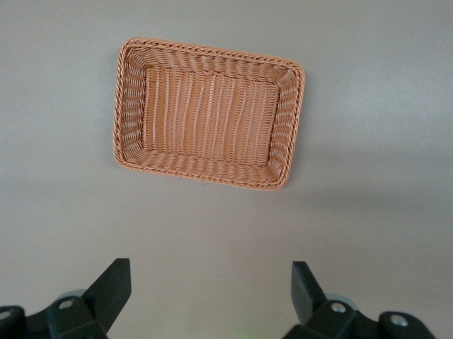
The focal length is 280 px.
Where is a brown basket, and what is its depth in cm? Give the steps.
Pixel: (205, 113)
Edges: (115, 100), (297, 127)
Size in pixels = sqrt((297 - 115)**2 + (127 - 100)**2) = 184 px
True size ~ 34.3 cm
Depth = focal length * true size / size in pixels = 280 * 34.3 / 184 = 52.2 cm
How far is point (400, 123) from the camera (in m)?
0.562
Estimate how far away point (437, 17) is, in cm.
52.7
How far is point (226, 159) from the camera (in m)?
0.582
